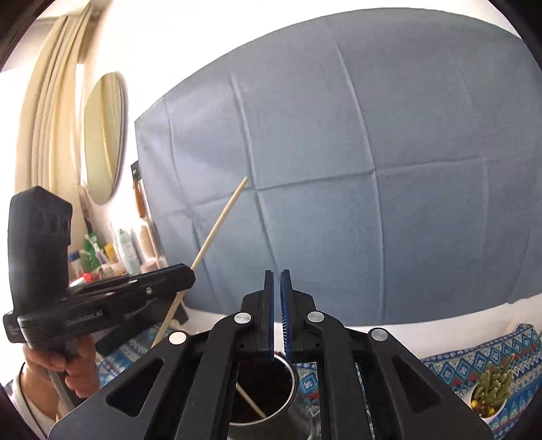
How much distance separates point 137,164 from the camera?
0.525 meters

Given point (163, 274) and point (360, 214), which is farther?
point (360, 214)

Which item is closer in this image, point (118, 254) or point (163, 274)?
point (163, 274)

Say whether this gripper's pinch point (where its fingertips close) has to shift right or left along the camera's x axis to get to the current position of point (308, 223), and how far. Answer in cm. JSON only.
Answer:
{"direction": "right", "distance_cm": 6.5}

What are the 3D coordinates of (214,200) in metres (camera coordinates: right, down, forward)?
(-0.116, -0.052, 0.425)

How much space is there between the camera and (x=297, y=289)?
402 millimetres

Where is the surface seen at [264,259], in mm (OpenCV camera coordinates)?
(-11, 68, 412)

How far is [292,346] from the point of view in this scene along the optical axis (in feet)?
0.219

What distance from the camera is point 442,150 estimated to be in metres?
0.221

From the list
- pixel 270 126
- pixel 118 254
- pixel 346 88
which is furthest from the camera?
pixel 118 254

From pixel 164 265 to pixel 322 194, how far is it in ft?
1.711

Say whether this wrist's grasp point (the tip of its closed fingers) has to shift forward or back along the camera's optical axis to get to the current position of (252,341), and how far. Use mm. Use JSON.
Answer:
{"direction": "back", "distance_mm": 60}

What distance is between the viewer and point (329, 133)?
0.294 meters

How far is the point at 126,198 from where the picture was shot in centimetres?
60.0

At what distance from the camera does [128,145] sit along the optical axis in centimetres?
52.4

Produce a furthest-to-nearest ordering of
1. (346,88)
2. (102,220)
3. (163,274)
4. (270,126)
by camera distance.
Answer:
1. (102,220)
2. (270,126)
3. (346,88)
4. (163,274)

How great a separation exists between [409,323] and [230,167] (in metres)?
0.479

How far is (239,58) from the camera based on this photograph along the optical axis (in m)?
0.308

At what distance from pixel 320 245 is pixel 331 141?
0.578 ft

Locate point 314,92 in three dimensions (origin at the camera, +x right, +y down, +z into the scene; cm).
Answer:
(7.2, -21.4, 28.2)

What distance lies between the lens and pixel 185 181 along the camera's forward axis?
1.473 ft

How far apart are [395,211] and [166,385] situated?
0.337 meters

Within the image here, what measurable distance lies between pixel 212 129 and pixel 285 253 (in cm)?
28.4

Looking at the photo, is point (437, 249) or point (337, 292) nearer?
point (437, 249)

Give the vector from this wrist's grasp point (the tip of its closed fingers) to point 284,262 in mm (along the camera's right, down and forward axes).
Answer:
(27, 35, 265)

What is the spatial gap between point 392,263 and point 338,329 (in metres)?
0.299

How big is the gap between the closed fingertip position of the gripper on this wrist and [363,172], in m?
0.243
